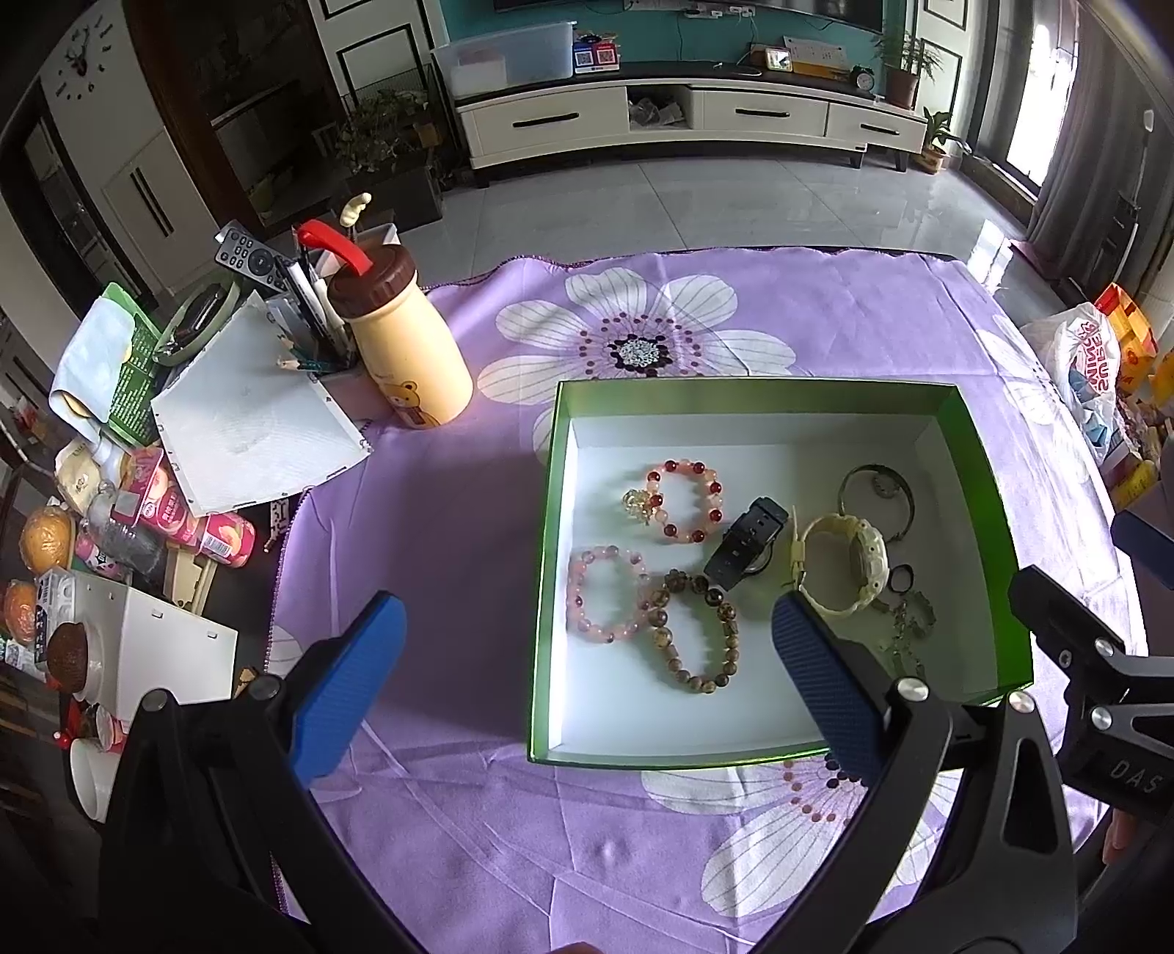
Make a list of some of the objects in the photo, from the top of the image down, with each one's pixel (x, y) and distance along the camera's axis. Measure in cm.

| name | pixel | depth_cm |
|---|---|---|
| white tv cabinet | [720, 103] | 123.1 |
| gray remote control | [238, 251] | 29.9 |
| green box | [792, 442] | 30.0 |
| red bead bracelet | [646, 505] | 27.9 |
| black watch | [745, 548] | 21.0 |
| pale yellow watch | [868, 554] | 21.8 |
| brown bead bracelet | [676, 581] | 26.1 |
| pink bead bracelet | [577, 619] | 25.8 |

